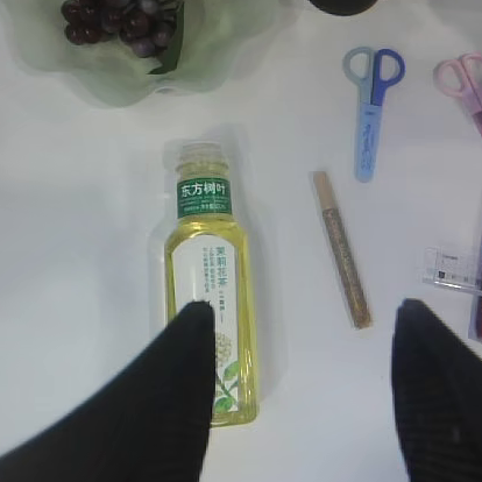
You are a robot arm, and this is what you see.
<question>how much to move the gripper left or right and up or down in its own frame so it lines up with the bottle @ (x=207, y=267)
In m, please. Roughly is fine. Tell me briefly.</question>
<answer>Move the gripper 0.06 metres left and 0.12 metres down.</answer>
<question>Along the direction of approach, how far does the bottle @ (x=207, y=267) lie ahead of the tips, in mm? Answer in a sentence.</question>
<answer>The gripper's remaining advance to be level with the bottle @ (x=207, y=267) is 248 millimetres.</answer>
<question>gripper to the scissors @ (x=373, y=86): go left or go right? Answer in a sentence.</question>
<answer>Compared with the jaws, the scissors @ (x=373, y=86) is off to the right.</answer>
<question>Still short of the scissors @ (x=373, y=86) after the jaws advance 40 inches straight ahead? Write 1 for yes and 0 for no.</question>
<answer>0</answer>
